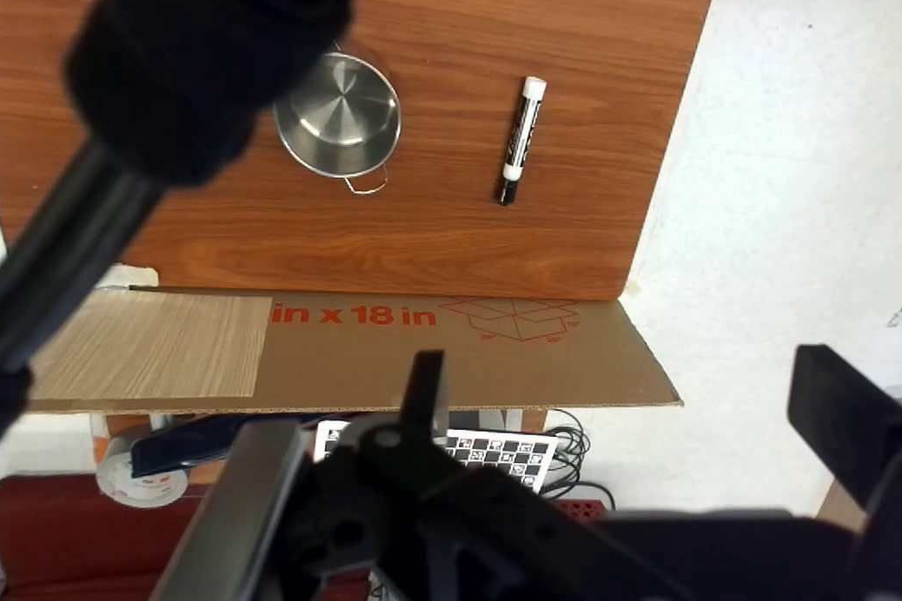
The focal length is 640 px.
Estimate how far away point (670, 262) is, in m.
1.466
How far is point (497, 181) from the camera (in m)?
0.610
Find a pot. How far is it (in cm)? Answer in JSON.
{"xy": [320, 156], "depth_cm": 53.4}
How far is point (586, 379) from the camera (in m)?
0.589
